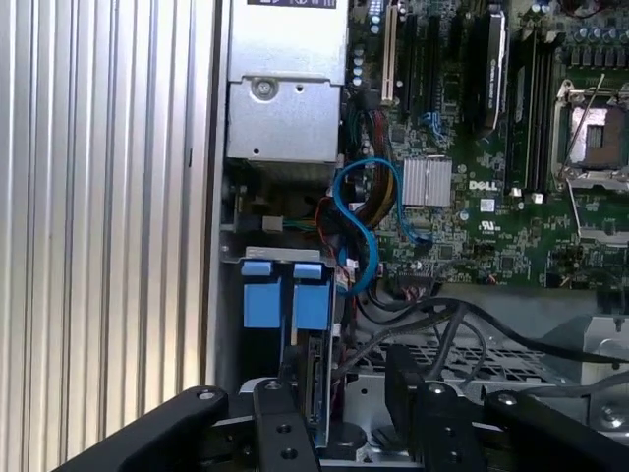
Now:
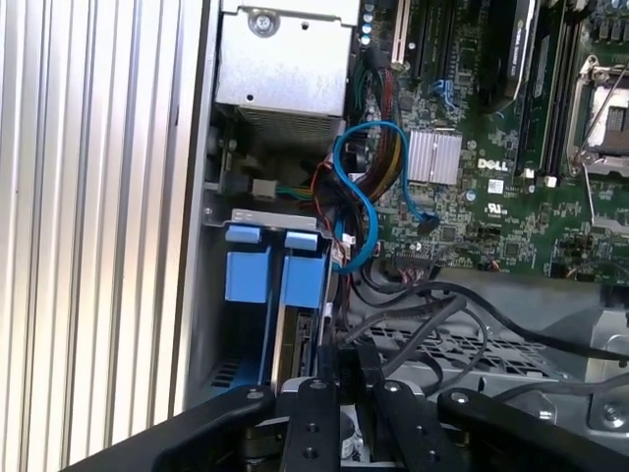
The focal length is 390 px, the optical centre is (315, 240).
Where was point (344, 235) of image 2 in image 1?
[348, 260]
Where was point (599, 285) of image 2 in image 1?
[594, 292]
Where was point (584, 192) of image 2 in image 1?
[569, 206]
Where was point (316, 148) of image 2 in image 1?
[318, 182]
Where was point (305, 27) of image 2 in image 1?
[299, 88]
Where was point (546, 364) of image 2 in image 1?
[546, 370]
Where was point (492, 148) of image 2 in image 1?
[481, 170]
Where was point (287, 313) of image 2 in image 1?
[299, 335]
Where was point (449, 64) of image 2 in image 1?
[435, 97]
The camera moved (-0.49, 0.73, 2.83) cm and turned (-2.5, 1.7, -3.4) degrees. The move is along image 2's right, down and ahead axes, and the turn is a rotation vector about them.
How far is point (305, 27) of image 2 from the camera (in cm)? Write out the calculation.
Same point in image 1: (299, 88)
Lens distortion: small
With the camera's turn undone = (299, 88) rotated by (2.5, -1.7, 3.4) degrees = (297, 67)
Disparity in y = 67 - 27 = 40 px
Pixels from centre = 67 - 240 = -173 px
Depth = (focal length * move down - pixels from centre * move ahead) / disparity = (390 * 0.73 - (-173) * 2.83) / 40 = (284.7 - (-489.59)) / 40 = 774.29 / 40 = 19.4 cm
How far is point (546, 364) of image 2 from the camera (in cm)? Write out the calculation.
Same point in image 1: (546, 370)
Lens distortion: small
With the camera's turn undone = (546, 370) rotated by (2.5, -1.7, 3.4) degrees = (520, 362)
Disparity in x = 520 - 546 = -26 px
Pixels from centre = 520 - 315 = 205 px
Depth = (focal length * move right - pixels from centre * move ahead) / disparity = (390 * (-0.49) - 205 * 2.83) / (-26) = (-191.1 - 580.15) / (-26) = -771.25 / (-26) = 29.7 cm
